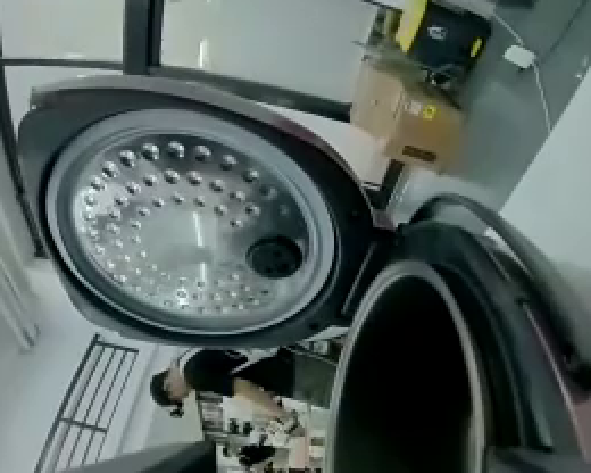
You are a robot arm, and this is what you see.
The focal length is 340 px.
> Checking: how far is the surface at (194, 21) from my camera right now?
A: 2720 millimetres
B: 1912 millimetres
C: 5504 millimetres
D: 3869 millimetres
A
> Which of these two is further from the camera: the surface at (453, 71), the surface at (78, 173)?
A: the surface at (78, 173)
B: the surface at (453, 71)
B
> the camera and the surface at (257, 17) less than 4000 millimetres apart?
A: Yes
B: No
A
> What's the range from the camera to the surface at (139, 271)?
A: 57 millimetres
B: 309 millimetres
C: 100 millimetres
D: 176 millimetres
B
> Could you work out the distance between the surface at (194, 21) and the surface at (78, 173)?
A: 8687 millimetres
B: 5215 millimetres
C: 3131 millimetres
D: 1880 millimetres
C
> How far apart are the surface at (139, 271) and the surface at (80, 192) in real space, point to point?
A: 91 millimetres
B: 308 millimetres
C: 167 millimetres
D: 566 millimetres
A
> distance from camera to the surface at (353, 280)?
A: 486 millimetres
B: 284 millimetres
B
